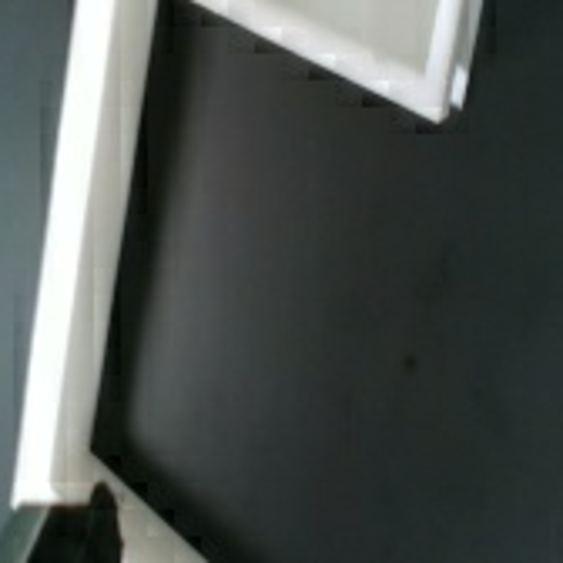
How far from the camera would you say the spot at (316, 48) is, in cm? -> 11.9cm
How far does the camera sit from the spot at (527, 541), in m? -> 0.225m
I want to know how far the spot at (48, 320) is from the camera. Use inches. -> 10.8in
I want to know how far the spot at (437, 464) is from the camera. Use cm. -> 23.6cm
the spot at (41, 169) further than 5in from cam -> yep
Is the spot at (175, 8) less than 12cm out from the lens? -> nope
